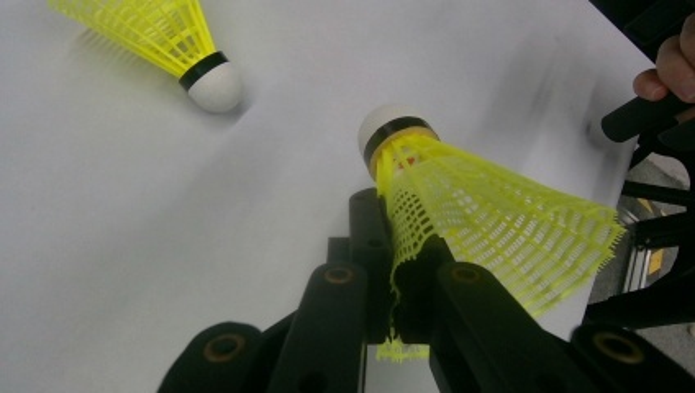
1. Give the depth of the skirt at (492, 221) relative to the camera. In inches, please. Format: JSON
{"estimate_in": 3.5}
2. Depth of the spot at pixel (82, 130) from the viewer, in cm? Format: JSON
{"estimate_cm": 16.3}
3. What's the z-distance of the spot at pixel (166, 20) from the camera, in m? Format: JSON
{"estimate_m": 0.156}
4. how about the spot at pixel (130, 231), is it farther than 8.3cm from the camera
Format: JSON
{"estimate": true}
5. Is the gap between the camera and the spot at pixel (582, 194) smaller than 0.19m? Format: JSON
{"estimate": false}
